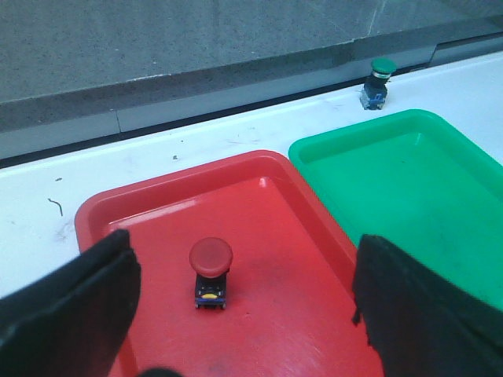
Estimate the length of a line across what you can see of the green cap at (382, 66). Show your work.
Actual span ≈ 3.7 cm
Edges: (372, 66), (395, 66)
Span in pixels = 395 - 372 = 23 px
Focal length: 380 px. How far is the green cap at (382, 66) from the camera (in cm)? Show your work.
Distance from the camera = focal length · actual span / span in pixels = 380 · 3.7 / 23 = 61.1 cm
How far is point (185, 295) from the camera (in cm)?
39.0
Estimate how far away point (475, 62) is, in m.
0.783
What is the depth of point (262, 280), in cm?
40.7
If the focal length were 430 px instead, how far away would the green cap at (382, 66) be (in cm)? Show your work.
Distance from the camera = focal length · actual span / span in pixels = 430 · 3.7 / 23 = 69.2 cm
